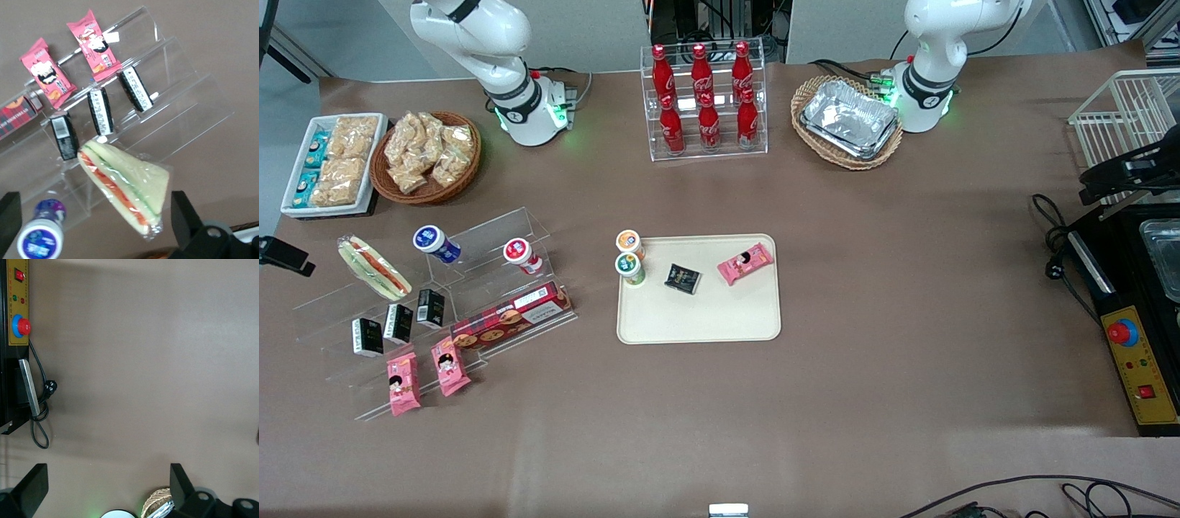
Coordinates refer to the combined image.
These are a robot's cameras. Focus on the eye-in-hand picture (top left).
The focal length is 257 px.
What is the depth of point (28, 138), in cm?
53.9
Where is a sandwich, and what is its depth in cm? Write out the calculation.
Position in the image: (125, 188)
Endpoints: (98, 142), (161, 212)
Apparent size = √((161 - 98)² + (212 - 142)²) = 94 px
Real size ≈ 12.7 cm
Depth = focal length × real size / apparent size = 257 × 12.7 / 94 = 34.7 cm
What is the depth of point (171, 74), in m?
0.552
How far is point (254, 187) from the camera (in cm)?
59.1
